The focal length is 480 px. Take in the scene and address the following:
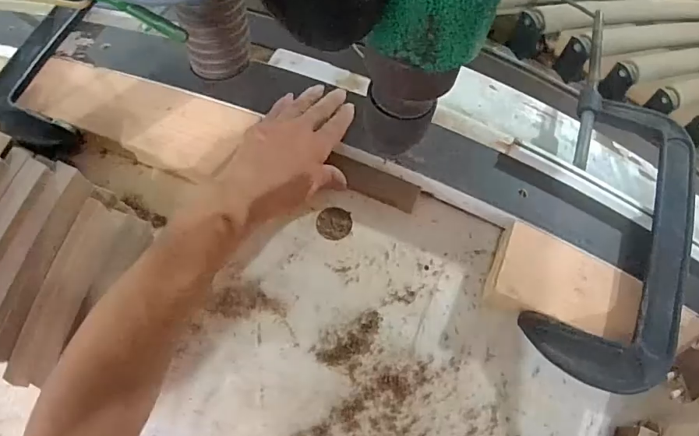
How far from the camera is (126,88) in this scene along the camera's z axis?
1.619 ft

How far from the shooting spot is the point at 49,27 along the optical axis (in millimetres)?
511

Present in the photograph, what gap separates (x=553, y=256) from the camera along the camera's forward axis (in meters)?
0.431

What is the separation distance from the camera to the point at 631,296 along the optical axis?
1.397ft

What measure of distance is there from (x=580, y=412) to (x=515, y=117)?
355 mm

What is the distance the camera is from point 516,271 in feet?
1.386

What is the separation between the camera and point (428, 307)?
0.443 m

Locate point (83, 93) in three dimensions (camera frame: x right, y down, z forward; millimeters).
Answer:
(-308, -158, 489)

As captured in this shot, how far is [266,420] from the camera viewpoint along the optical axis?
1.292 feet

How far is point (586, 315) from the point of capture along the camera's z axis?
41.4 centimetres

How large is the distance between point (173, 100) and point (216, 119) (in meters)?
0.059

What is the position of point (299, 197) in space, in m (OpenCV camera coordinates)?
(-0.042, -0.018, 0.402)

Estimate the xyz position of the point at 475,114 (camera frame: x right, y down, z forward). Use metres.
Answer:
(0.150, -0.128, 0.556)

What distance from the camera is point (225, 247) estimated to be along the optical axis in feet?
1.159
